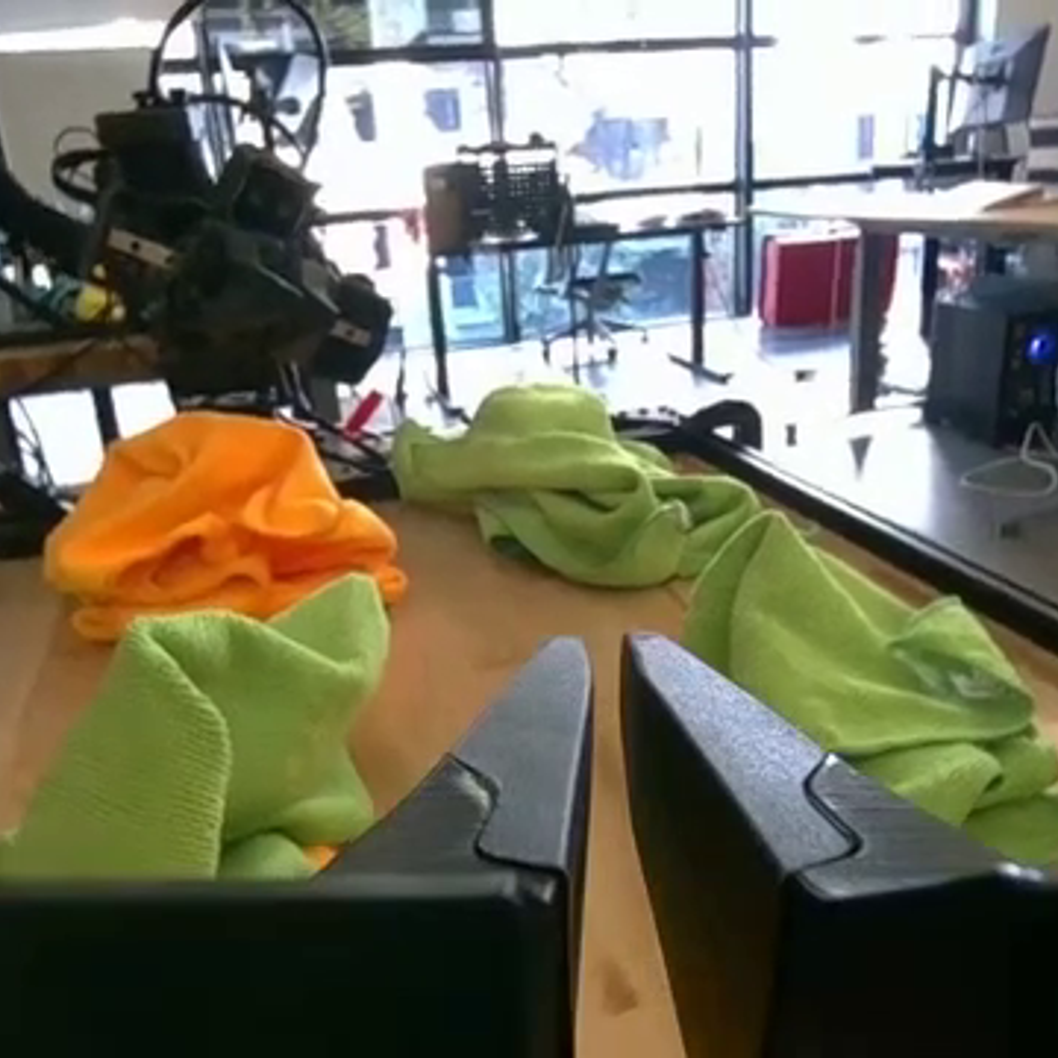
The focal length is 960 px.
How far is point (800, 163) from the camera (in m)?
3.947
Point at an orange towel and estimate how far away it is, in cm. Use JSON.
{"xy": [216, 527], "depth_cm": 53.6}
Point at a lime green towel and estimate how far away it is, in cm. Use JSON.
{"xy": [201, 780], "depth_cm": 24.1}
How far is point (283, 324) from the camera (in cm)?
54.1
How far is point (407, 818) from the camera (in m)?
0.065
